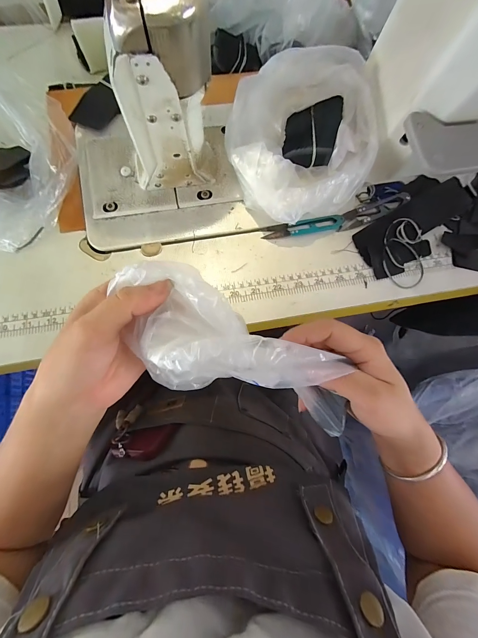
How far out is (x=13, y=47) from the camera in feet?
1.36

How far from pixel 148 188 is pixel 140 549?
34.4 centimetres

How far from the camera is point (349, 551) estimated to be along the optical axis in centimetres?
20.0

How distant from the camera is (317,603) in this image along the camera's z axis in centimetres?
16.5

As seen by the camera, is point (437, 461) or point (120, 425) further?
point (120, 425)

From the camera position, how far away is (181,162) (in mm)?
292

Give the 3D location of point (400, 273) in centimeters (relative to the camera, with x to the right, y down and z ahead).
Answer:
(19.6, -5.5, 33.2)

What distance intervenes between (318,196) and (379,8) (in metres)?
0.23

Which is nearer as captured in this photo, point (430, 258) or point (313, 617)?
point (313, 617)

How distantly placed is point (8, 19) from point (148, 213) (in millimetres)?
442

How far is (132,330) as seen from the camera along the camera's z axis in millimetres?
179

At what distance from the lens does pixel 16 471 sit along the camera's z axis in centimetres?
20.1

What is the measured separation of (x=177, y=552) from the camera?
186 mm

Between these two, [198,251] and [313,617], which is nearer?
[313,617]

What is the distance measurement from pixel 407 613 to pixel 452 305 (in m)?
0.40

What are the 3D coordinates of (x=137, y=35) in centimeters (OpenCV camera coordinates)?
(-6.6, -18.4, 17.8)

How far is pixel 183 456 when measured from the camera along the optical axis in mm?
319

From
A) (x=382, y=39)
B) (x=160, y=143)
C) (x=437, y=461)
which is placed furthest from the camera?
(x=382, y=39)

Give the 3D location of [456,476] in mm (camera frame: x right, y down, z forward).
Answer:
(195, 141, 245)

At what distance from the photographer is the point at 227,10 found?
352 millimetres

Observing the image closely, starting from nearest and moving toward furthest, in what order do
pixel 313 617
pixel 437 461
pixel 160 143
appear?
1. pixel 313 617
2. pixel 437 461
3. pixel 160 143

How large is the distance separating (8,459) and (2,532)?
0.07 meters

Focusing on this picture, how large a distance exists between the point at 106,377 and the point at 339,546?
21.0cm
